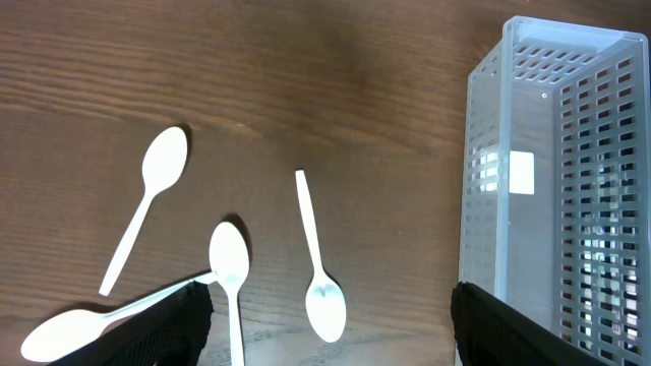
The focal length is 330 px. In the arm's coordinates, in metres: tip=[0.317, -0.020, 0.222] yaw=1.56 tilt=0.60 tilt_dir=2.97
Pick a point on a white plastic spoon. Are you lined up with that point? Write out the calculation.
White plastic spoon: at (229, 254)
Where the gripper would land if it went straight down: (301, 250)
Offset right in the image ~ -0.068 m
Offset up in the image ~ -0.003 m
Image right, in the arm's axes = (cos(yaw), sin(yaw)) = (cos(1.56), sin(1.56)) = (0.011, 1.000)
Image up, in the arm's axes = (-sin(yaw), cos(yaw)) = (-1.000, 0.011)
Move = offset right * image right + offset up * image up = -0.068 * (0.011, 1.000) + (-0.003) * (-1.000, 0.011) = (0.002, -0.068) m
Target = tip + move = (0.317, -0.020) + (0.002, -0.068) = (0.319, -0.088) m
Length of the move = sqrt(0.002**2 + (-0.068)**2) = 0.068 m
Lined up (within 0.02 m)? 0.068 >= 0.02, so no
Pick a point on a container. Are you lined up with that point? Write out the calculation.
Container: at (554, 243)
Where the gripper would land if it went straight down: (301, 250)
Offset right in the image ~ 0.267 m
Offset up in the image ~ 0.008 m
Image right, in the arm's axes = (cos(yaw), sin(yaw)) = (cos(1.56), sin(1.56)) = (0.011, 1.000)
Image up, in the arm's axes = (-sin(yaw), cos(yaw)) = (-1.000, 0.011)
Move = offset right * image right + offset up * image up = 0.267 * (0.011, 1.000) + 0.008 * (-1.000, 0.011) = (-0.005, 0.267) m
Target = tip + move = (0.317, -0.020) + (-0.005, 0.267) = (0.312, 0.247) m
Length of the move = sqrt((-0.005)**2 + 0.267**2) = 0.267 m
Lined up (within 0.02 m)? 0.267 >= 0.02, so no
